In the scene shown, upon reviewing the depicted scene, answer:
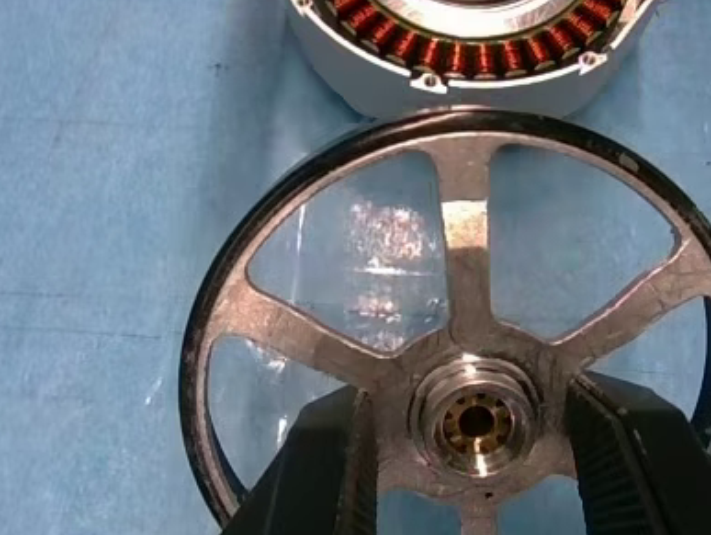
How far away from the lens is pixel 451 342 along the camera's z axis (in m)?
0.095

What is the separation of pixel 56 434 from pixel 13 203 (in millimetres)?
54

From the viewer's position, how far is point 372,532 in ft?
0.246

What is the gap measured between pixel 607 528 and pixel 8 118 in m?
0.162

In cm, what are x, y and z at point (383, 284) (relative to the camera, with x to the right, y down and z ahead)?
(0.6, 0.4, 15.0)

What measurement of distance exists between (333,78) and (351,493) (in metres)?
0.113

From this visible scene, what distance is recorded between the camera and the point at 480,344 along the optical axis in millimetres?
94

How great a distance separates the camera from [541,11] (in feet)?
0.487

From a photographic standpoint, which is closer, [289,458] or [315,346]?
[289,458]

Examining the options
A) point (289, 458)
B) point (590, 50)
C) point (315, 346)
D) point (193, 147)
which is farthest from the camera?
point (193, 147)

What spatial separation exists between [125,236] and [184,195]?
0.016 meters

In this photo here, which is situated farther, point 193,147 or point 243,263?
point 193,147

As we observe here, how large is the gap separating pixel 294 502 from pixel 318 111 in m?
0.123

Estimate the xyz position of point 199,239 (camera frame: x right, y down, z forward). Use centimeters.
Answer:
(-3.5, -0.6, 16.7)

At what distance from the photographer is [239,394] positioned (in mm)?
151

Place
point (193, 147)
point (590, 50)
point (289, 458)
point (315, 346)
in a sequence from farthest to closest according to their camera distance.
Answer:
point (193, 147) → point (590, 50) → point (315, 346) → point (289, 458)

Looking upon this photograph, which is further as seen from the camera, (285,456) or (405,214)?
(405,214)

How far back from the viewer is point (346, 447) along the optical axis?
0.251ft

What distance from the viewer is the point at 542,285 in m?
0.162

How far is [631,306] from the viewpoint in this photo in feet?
0.307

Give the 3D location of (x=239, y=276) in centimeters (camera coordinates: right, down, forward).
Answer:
(-1.4, 0.1, 9.2)

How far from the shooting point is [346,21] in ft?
0.498

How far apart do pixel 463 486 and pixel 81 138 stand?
127mm
